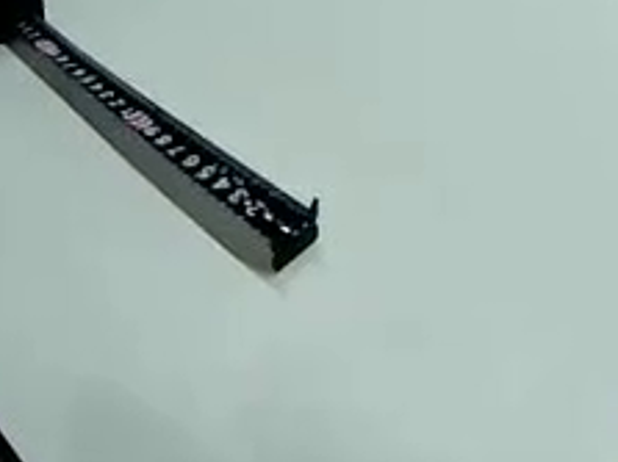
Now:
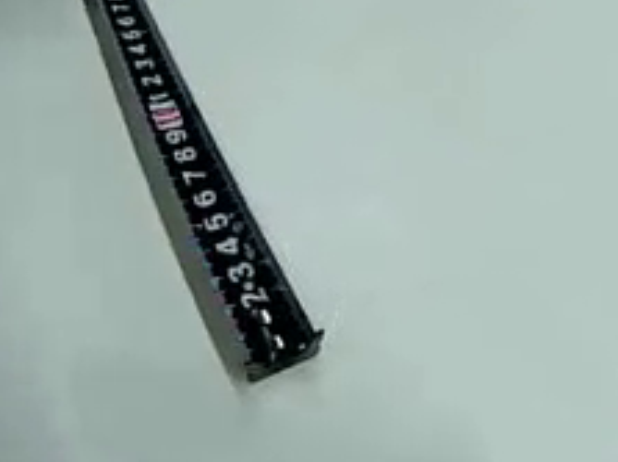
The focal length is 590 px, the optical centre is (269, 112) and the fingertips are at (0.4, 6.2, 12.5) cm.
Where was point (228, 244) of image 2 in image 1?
[221, 183]
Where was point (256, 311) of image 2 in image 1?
[260, 215]
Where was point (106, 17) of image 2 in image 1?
[60, 73]
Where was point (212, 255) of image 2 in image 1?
[212, 193]
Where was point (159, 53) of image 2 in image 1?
[115, 85]
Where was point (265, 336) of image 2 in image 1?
[274, 228]
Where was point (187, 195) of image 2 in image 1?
[176, 161]
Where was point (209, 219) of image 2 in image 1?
[199, 172]
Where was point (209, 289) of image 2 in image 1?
[216, 222]
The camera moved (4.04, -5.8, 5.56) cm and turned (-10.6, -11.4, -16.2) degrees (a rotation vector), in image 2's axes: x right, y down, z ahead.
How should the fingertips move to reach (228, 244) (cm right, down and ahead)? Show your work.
Match in image 1: (221, 183)
Lens distortion: small
Without the rotation = (221, 183) rotated by (10.6, 11.4, 16.2) degrees = (335, 75)
Parallax in y = 75 - 244 = -169 px
Pixels from centre = 75 - 112 = -37 px
Depth = (focal length * move down - pixels from centre * move ahead) / parallax = (590 * (-5.8) - (-37) * 5.56) / (-169) = (-3422 - (-205.72)) / (-169) = -3216.28 / (-169) = 19.0 cm
Right of the camera = (x - centre x) * depth / focal length = (228 - 269) * 19.0 / 590 = -1.3 cm
Down from the camera = (y - centre y) * depth / focal length = (244 - 112) * 19.0 / 590 = 4.3 cm
From the fingertips = (right, down, depth) - fingertips = (-1.3, 4.3, 19.0) - (0.4, 6.2, 12.5) = (-1.7, -1.9, 6.5) cm
Would closing now pinch that exact spot? no
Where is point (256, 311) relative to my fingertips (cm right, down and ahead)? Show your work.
Match in image 1: (260, 215)
Lens distortion: small
Without the rotation = (260, 215) rotated by (10.6, 11.4, 16.2) degrees = (363, 117)
Parallax in y = 117 - 311 = -194 px
Pixels from centre = 117 - 112 = 5 px
Depth = (focal length * move down - pixels from centre * move ahead) / parallax = (590 * (-5.8) - 5 * 5.56) / (-194) = (-3422 - 27.8) / (-194) = -3449.8 / (-194) = 17.8 cm
Right of the camera ~ -0.4 cm
Down from the camera ~ 6.2 cm
From the fingertips = (right, down, depth) - fingertips = (-0.4, 6.2, 17.8) - (0.4, 6.2, 12.5) = (-0.8, 0.0, 5.3) cm
Would closing now pinch that exact spot? no
